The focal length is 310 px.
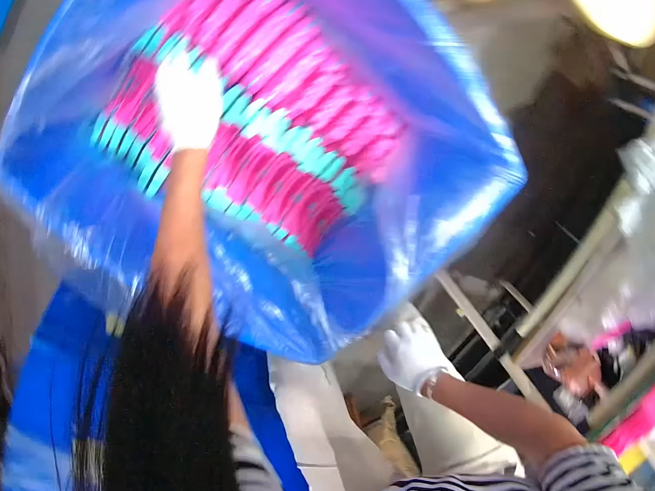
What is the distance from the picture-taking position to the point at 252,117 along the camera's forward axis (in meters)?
0.552

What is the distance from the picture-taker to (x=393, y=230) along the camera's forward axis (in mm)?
522

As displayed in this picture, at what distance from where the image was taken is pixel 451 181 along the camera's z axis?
49.9 centimetres

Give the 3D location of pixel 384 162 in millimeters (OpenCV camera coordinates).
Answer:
(116, -173, 631)

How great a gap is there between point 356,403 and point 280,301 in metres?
1.046

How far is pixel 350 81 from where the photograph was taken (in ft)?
1.844

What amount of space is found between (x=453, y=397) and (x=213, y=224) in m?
0.550

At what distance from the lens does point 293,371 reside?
534 millimetres

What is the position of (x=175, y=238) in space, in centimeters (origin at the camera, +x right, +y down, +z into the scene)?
(-15.4, -0.7, 28.8)

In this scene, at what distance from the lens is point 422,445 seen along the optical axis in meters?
0.462

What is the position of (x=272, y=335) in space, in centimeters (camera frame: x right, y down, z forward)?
(-10.3, 16.0, 54.3)

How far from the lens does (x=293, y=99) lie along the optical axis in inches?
21.63

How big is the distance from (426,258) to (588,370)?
481mm

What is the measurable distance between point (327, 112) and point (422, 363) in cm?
49.6

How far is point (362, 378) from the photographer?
1.354 meters

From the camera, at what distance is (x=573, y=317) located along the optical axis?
47.3 cm

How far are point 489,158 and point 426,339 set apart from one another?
1.075 ft

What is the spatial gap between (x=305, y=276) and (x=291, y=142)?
26.7cm
